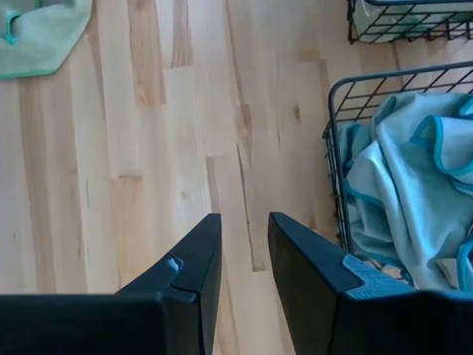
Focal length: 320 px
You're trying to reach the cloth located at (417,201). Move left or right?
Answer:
right
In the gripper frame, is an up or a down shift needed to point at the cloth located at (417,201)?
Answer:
down
